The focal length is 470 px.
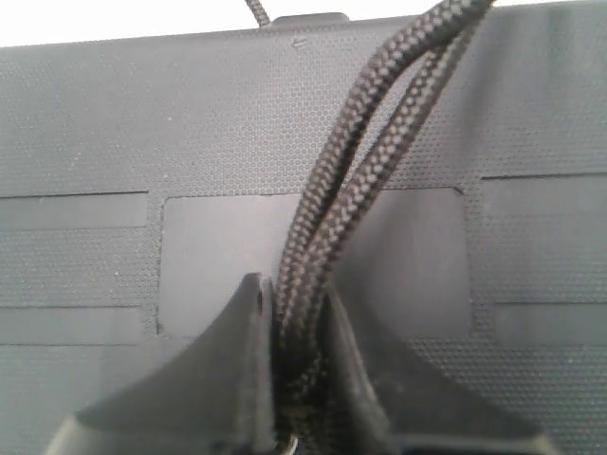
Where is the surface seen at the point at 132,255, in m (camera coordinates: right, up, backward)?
(-0.053, -0.015, -0.146)

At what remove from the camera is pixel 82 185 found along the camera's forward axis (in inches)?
6.04

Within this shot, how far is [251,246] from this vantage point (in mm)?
141

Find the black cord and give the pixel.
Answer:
[370, 142]

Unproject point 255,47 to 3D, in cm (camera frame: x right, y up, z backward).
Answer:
(-1.5, 5.1, -15.1)

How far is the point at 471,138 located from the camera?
0.450ft

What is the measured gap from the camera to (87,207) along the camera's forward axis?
15.2 centimetres

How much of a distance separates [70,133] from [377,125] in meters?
0.102

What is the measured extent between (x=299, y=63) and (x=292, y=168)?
0.111ft

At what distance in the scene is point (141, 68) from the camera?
0.158 meters

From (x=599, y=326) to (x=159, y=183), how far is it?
0.132 m

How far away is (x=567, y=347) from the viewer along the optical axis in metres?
0.124

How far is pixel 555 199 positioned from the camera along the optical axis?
131 mm

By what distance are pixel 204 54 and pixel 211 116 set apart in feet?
0.071

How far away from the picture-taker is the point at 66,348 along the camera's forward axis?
14.5cm
